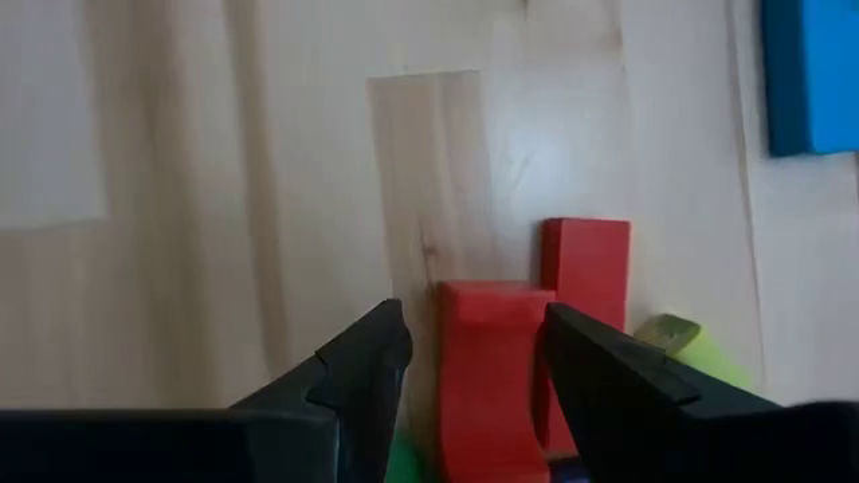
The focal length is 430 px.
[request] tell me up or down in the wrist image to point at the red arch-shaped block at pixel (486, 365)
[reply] Down.
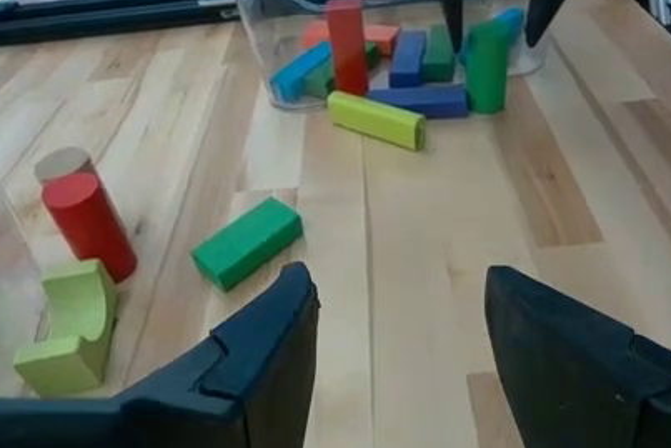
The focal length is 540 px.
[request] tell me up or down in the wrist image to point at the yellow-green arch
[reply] Down.
